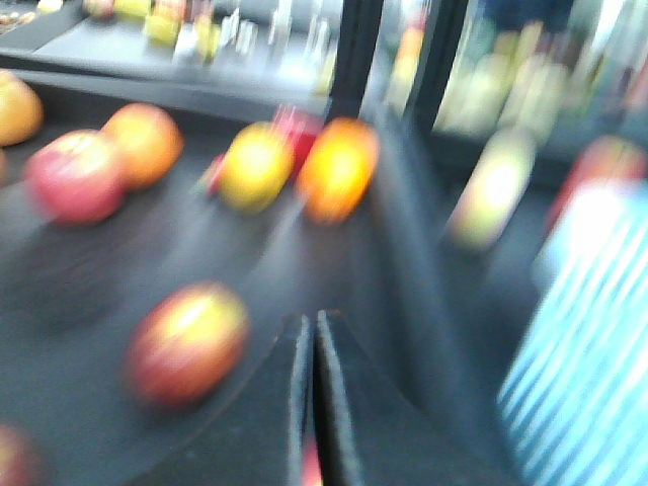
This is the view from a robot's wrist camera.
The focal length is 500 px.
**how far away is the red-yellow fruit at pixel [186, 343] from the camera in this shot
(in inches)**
14in

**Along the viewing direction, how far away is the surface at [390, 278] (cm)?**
52cm

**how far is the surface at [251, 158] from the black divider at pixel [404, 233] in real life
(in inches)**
9in

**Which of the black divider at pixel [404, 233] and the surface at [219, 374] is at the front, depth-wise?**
the surface at [219, 374]

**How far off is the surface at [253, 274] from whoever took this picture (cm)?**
57cm

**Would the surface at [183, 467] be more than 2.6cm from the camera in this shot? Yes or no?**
yes

